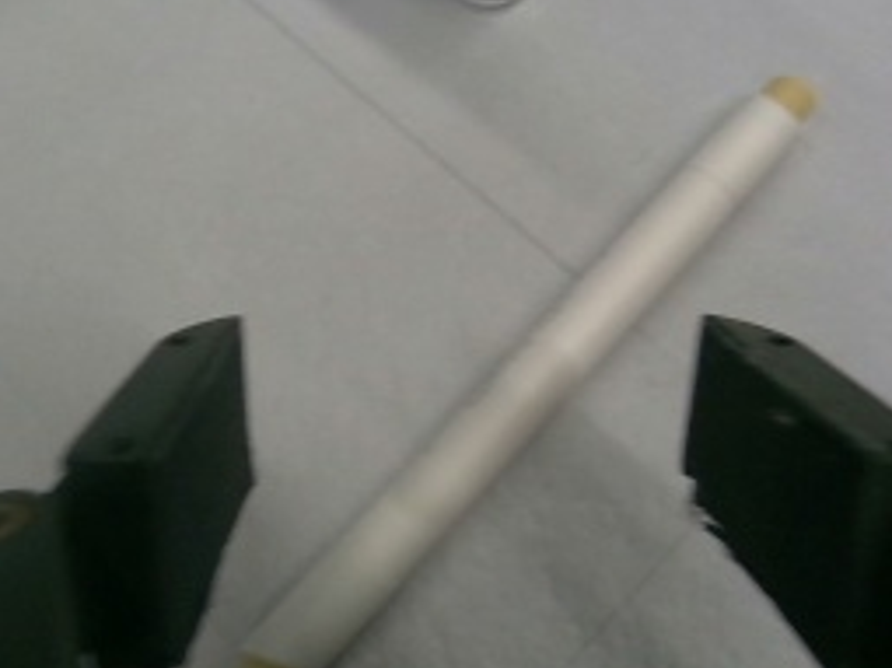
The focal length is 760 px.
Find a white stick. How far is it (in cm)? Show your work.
Position in the image: (348, 585)
Opposite edges: (505, 365), (555, 409)
Apparent size = √((555 - 505)² + (409 - 365)²) = 67 px
Actual size ≈ 1.2 cm
Distance from the camera = focal length × actual size / apparent size = 760 × 1.2 / 67 = 13.6 cm
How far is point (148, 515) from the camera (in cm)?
6.7
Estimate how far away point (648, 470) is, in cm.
13.8
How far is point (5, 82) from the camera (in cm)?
16.8
